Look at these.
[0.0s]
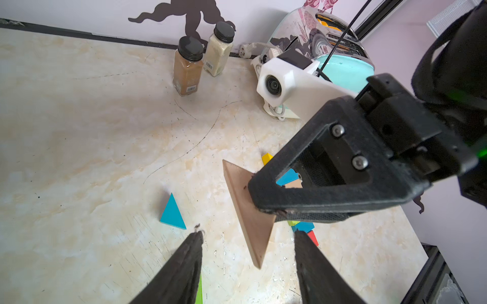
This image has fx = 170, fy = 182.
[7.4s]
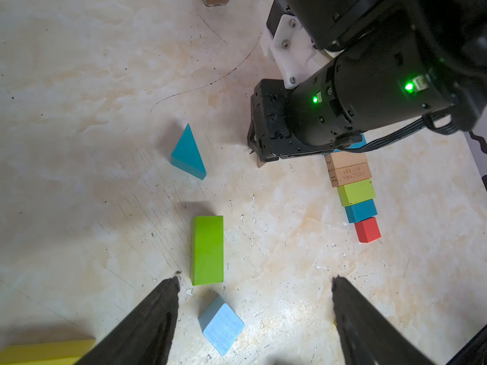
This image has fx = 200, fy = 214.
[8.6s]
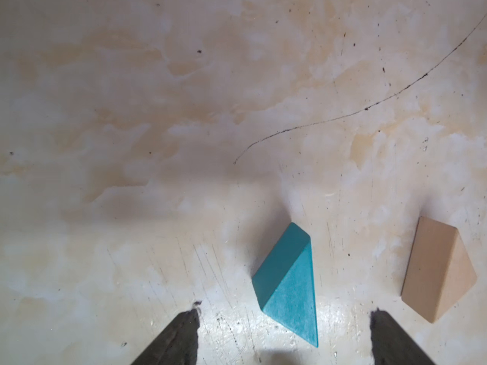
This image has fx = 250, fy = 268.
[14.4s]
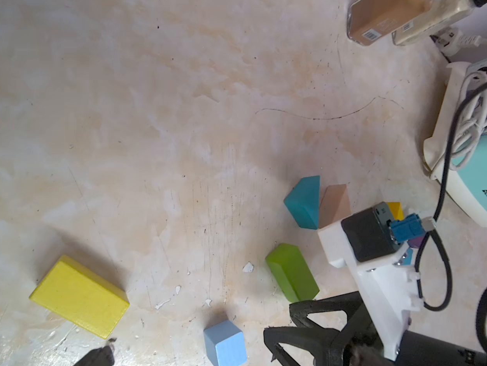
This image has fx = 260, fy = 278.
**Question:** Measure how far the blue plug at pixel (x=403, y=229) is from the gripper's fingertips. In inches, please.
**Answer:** approx. 5.9 inches

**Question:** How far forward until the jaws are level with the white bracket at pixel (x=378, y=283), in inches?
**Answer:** approx. 3.0 inches

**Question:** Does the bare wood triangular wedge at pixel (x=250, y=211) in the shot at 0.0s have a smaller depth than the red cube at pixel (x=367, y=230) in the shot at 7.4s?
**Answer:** yep

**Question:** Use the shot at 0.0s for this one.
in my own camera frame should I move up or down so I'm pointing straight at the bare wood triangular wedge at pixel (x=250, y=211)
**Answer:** up

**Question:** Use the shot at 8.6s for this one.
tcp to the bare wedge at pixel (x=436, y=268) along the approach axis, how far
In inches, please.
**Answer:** approx. 2.2 inches

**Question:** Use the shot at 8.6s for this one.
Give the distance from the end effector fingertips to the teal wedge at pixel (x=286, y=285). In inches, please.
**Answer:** approx. 1.1 inches

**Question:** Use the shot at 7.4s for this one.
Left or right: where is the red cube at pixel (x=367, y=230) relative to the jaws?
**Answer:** right

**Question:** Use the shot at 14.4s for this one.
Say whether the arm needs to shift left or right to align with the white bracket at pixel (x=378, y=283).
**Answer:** right

